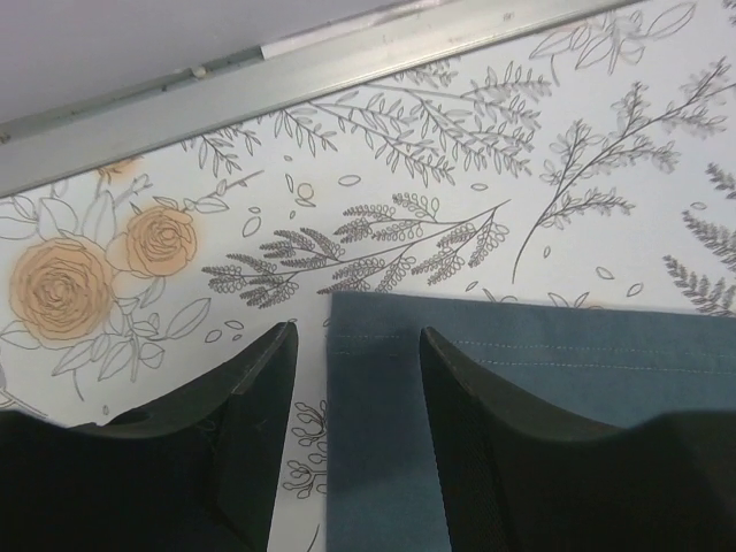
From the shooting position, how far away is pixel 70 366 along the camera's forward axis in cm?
16.4

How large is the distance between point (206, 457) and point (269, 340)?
0.198 ft

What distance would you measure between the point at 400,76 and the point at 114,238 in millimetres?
122

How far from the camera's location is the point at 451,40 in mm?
169

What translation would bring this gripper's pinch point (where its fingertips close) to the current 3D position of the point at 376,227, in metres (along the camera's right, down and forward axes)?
(0.008, -0.037, 0.014)

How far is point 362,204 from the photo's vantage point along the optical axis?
164 millimetres

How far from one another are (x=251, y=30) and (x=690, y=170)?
6.72 inches

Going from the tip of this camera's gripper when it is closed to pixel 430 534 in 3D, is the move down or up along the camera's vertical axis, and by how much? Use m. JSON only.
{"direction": "down", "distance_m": 0.072}

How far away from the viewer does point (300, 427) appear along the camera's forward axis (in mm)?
161

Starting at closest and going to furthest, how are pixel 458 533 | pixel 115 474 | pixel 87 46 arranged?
pixel 115 474
pixel 458 533
pixel 87 46

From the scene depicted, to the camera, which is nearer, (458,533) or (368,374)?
(458,533)

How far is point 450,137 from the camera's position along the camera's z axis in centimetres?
16.5

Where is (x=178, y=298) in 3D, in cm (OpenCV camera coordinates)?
(-6.6, 0.7, 16.4)

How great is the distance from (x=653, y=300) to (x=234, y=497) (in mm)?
154

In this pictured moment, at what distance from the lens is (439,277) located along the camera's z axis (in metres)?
0.162

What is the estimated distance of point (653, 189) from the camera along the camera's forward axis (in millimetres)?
162

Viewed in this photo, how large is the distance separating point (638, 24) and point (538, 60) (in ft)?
0.130

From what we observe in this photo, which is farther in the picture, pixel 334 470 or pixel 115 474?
pixel 334 470

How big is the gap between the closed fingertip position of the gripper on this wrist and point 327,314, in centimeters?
1.7

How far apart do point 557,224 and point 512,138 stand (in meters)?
0.035

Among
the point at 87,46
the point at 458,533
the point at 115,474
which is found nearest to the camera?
the point at 115,474

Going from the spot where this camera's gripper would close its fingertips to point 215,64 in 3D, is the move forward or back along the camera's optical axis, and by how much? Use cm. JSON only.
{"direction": "forward", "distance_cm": 2.7}

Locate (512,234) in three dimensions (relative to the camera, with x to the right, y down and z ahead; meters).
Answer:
(0.055, -0.017, 0.163)

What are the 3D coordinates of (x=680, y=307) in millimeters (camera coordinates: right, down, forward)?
(115, 10, 160)

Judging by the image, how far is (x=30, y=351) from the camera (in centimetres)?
16.4

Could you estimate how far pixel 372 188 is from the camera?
164 mm
